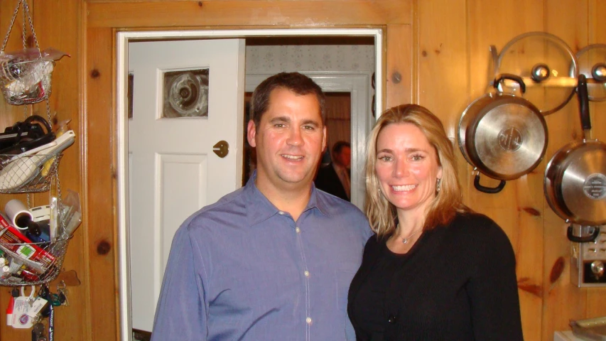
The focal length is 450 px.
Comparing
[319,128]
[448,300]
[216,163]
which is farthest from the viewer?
[216,163]

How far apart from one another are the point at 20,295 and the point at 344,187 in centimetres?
248

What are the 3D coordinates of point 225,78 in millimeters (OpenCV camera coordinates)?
(-354, -421, 2080)

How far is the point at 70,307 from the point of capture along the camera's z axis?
158 centimetres

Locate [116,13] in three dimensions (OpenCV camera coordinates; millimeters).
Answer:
(-640, -541, 1563)

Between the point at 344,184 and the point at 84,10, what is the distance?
7.97 feet

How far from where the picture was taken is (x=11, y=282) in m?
1.38

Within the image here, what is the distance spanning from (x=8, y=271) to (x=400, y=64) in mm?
1380

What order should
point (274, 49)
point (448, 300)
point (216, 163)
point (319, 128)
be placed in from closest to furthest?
point (448, 300) < point (319, 128) < point (216, 163) < point (274, 49)

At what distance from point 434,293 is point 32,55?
1408 mm

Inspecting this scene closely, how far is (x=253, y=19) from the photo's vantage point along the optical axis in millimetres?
1532

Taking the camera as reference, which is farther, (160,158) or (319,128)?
(160,158)

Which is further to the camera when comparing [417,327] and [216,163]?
[216,163]

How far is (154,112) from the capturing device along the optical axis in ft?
7.12

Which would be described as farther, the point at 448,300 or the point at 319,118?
the point at 319,118

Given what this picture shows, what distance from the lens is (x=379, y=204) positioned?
4.80 feet

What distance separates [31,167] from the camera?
4.52 ft

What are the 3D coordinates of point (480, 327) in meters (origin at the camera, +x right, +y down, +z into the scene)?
(0.42, 0.37, 1.08)

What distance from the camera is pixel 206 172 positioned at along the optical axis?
2.12m

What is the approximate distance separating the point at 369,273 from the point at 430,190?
0.29 meters

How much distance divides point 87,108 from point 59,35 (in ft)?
0.89

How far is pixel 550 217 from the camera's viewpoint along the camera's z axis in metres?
1.52

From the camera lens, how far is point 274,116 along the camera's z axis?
1.31 meters
